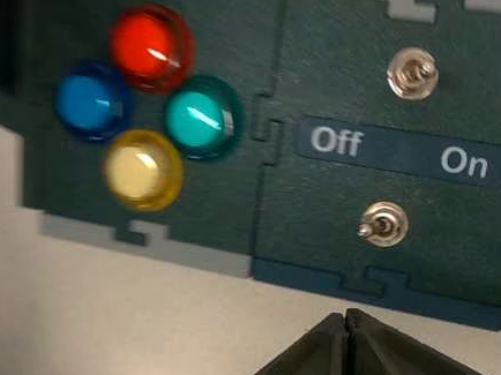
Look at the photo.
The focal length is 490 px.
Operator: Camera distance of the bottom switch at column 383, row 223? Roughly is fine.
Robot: It's 18 centimetres away.
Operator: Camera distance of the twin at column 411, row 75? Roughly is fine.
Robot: It's 17 centimetres away.
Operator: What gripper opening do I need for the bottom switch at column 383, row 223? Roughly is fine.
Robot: 2 centimetres wide.
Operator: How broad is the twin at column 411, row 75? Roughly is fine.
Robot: Somewhere near 2 centimetres.
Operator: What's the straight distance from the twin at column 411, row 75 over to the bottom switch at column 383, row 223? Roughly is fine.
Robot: Somewhere around 5 centimetres.
